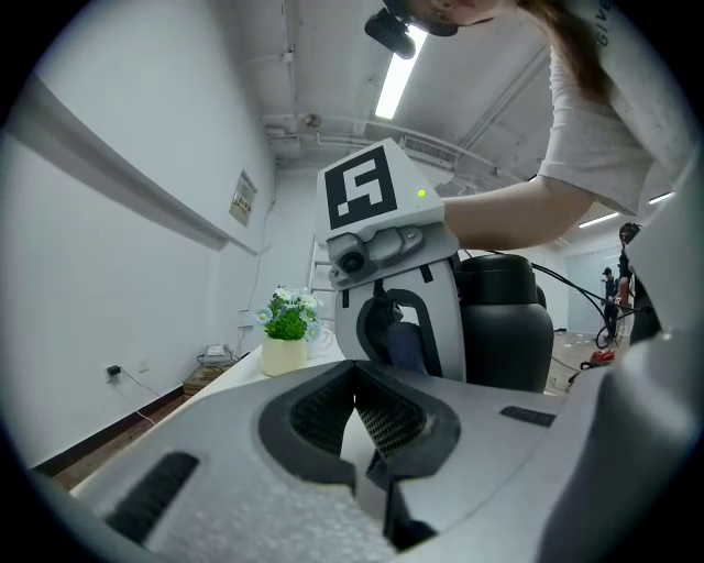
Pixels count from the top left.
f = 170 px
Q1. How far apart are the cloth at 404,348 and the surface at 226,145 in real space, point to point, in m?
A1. 1.981 meters.

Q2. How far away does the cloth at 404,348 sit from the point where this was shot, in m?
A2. 0.109 meters.

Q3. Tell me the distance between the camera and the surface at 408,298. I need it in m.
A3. 0.116 meters.

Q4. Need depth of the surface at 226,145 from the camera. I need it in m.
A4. 1.044 meters.

